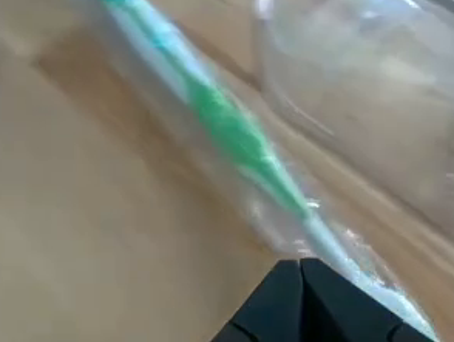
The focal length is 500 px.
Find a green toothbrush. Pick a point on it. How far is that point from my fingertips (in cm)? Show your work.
Where the fingertips would meet: at (307, 275), depth ≈ 10.9 cm
Green toothbrush: at (153, 36), depth ≈ 16.8 cm
Forward = object depth - fingertip depth = 16.8 - 10.9 = 5.9 cm
Right of the fingertips ≈ -4.6 cm
Down from the fingertips ≈ -7.0 cm
Distance = √(forward² + right² + down²) = √(5.9² + (-4.6)² + (-7.0)²) = 10.2 cm
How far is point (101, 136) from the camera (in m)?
0.16
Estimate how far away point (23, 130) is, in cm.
15.6
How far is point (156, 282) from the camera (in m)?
0.14
